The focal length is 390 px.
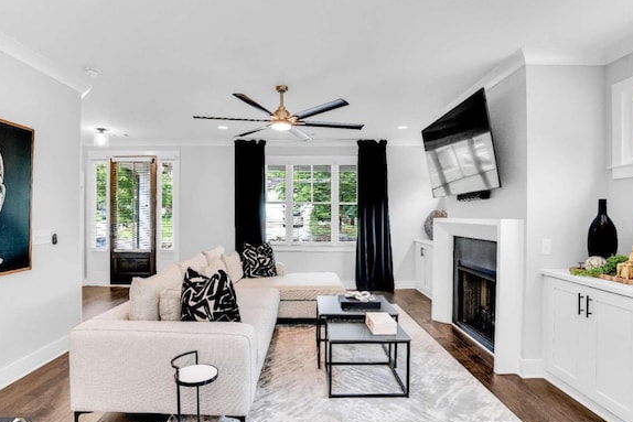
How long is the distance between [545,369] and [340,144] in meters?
4.46

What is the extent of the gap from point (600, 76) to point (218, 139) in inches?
203

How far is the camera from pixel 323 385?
9.45 feet

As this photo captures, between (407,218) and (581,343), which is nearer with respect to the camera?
(581,343)

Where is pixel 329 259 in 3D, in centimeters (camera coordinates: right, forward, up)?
(22, 662, -83)

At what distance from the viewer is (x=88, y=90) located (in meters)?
3.89

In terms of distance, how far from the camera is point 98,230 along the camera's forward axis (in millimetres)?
6698

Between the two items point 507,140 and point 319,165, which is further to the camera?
point 319,165

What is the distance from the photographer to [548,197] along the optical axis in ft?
9.98

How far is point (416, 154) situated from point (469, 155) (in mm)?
3125

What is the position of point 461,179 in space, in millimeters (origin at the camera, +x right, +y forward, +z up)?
(1438, 3823, 318)

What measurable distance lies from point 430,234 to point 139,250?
502 cm

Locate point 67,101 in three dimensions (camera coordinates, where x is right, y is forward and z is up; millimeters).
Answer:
(-2313, 3552, 1016)

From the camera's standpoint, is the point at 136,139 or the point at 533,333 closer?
the point at 533,333

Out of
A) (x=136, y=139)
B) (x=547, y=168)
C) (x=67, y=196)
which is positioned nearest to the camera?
(x=547, y=168)

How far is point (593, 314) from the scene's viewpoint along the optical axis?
2.55 meters

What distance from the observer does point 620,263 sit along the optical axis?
256cm

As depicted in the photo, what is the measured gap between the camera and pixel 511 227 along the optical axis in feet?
10.3

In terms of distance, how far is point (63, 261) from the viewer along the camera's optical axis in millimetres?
3536

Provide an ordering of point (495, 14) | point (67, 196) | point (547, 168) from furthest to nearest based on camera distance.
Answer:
point (67, 196), point (547, 168), point (495, 14)

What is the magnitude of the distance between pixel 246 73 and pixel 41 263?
239 centimetres

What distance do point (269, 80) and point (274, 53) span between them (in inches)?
24.4

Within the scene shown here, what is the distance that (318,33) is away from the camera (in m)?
2.69
